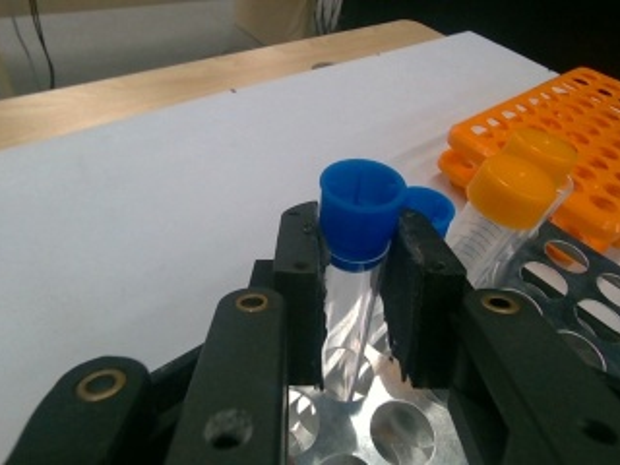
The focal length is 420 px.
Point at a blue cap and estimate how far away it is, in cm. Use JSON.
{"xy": [361, 185], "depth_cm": 10.1}
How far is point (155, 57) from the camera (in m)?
1.799
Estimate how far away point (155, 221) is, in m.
0.259
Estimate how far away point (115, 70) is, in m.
1.675
